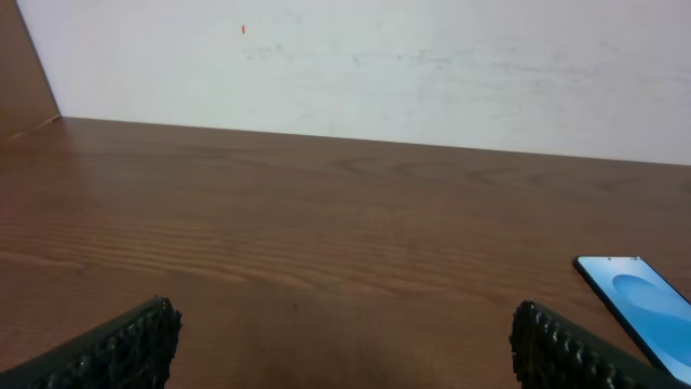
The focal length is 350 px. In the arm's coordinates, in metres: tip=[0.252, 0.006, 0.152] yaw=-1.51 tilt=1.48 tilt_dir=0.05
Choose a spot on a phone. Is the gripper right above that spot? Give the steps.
Phone: at (649, 307)
Going straight down, the gripper lands: below the image
Error right in the image ≈ 0.281 m
Error up in the image ≈ 0.150 m
Image right, in the arm's axes = (cos(yaw), sin(yaw)) = (cos(-1.51), sin(-1.51)) = (0.061, -0.998)
Image up, in the arm's axes = (-sin(yaw), cos(yaw)) = (0.998, 0.061)
Move = error right × image right + error up × image up = 0.281 × (0.061, -0.998) + 0.150 × (0.998, 0.061) = (0.167, -0.271) m
New position = tip + move = (0.252, 0.006) + (0.167, -0.271) = (0.419, -0.265) m
Length of the move = √(0.167² + (-0.271)²) = 0.318 m
Lined up (within 0.02 m)? 0.318 ≥ 0.02, so no
